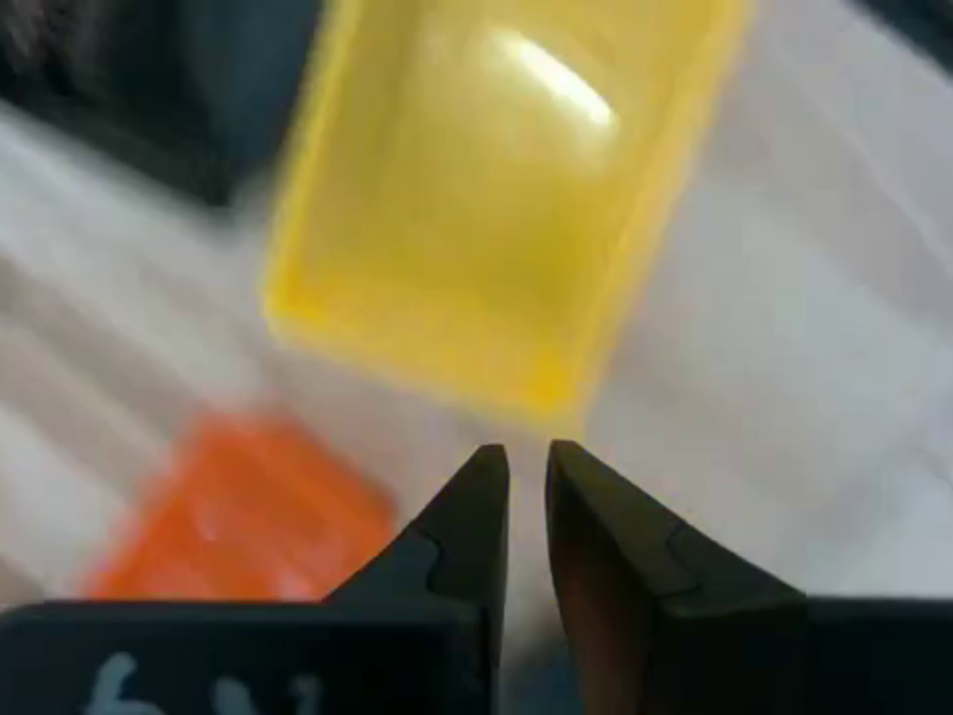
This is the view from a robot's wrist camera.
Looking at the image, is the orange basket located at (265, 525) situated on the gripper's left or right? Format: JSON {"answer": "left"}
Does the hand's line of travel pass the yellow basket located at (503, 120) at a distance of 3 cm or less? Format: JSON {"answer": false}
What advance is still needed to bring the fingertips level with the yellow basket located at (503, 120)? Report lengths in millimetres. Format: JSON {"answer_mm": 159}
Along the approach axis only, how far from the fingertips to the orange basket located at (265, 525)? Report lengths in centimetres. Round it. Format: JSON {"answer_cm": 21}
